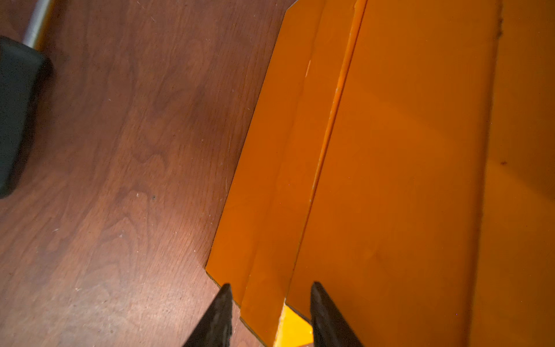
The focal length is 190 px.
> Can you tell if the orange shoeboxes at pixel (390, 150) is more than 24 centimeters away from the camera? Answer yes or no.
No
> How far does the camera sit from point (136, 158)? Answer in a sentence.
I'd estimate 16.3 centimeters.
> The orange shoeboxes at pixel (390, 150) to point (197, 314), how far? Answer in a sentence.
That's roughly 22.8 centimeters.
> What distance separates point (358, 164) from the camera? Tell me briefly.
Around 11.4 centimeters.
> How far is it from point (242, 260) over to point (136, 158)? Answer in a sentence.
I get 12.0 centimeters.
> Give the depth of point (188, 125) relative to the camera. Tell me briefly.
Depth: 18.8 centimeters.
